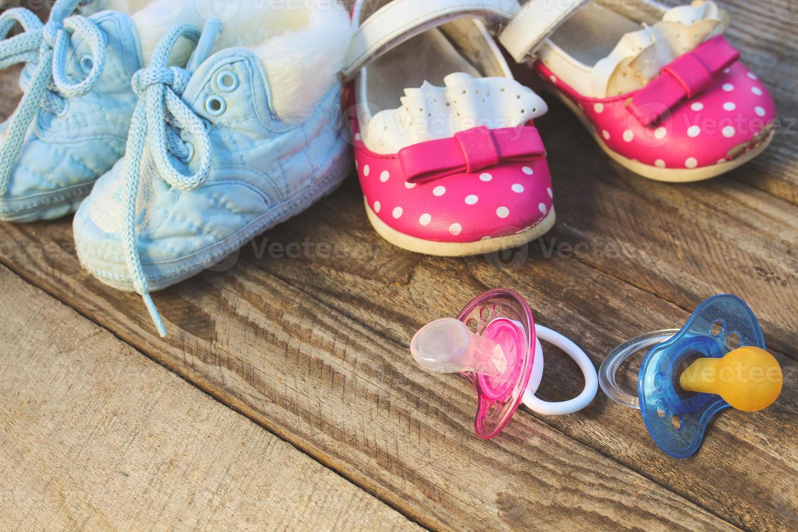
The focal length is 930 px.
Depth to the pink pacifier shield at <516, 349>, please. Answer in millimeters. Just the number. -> 260
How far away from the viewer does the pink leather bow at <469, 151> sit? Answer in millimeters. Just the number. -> 298
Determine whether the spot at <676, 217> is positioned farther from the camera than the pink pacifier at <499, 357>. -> Yes
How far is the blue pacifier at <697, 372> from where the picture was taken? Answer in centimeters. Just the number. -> 26.1
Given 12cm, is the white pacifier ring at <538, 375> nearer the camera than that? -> No
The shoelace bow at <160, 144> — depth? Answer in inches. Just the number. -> 11.3
